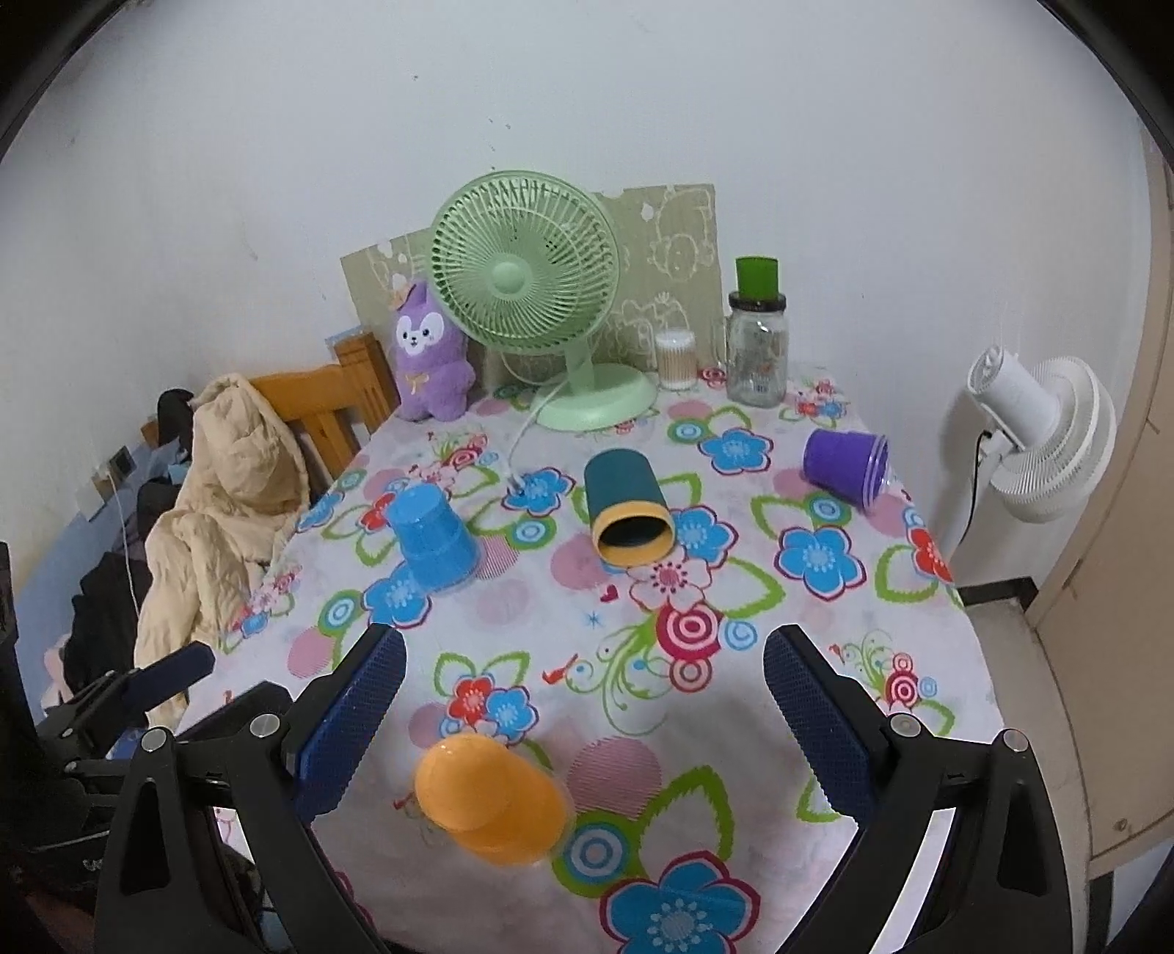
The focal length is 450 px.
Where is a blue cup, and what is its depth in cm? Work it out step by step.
Pixel: (438, 548)
Edge pixels: (406, 489), (457, 582)
Span in pixels = √((457 - 406)² + (582 - 489)²) = 106 px
Actual span ≈ 9.2 cm
Distance = focal length · actual span / span in pixels = 450 · 9.2 / 106 = 39.1 cm
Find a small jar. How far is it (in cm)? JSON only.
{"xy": [756, 339], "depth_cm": 49.1}
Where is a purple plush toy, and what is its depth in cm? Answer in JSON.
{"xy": [434, 376], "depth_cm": 62.0}
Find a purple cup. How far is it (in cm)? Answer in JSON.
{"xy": [841, 461], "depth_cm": 36.1}
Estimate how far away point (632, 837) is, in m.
0.206
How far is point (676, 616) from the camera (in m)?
0.325
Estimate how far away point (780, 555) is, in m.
0.353
